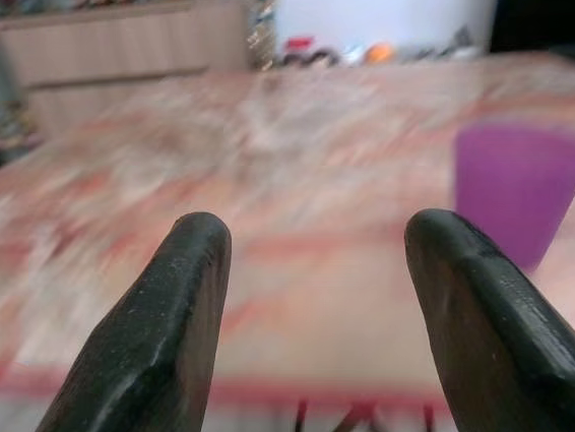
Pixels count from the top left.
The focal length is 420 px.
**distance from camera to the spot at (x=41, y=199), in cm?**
43.7 centimetres

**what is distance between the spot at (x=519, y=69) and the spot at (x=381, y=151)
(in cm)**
53.3 centimetres

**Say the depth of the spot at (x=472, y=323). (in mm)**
69 millimetres

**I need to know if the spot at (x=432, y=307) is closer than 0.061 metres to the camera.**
no

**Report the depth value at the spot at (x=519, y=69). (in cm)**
80.1 centimetres

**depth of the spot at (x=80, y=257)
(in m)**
0.330 metres

